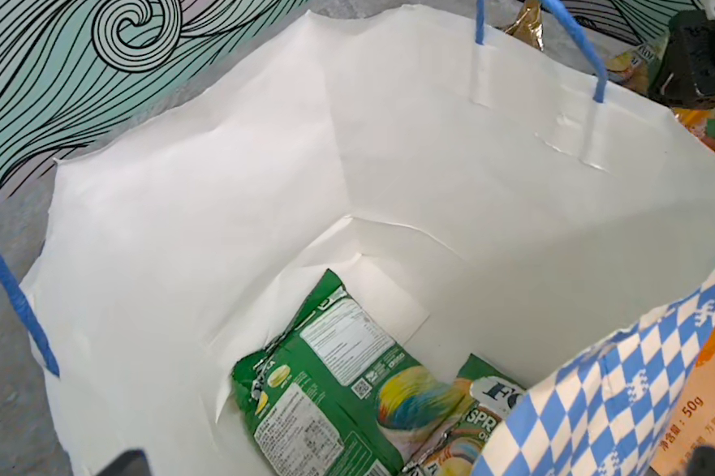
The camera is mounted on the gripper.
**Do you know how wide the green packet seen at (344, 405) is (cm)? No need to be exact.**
Around 14 centimeters.

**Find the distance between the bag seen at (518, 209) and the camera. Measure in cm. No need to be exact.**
Around 37 centimeters.

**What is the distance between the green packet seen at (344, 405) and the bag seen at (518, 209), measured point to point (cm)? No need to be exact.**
Around 19 centimeters.

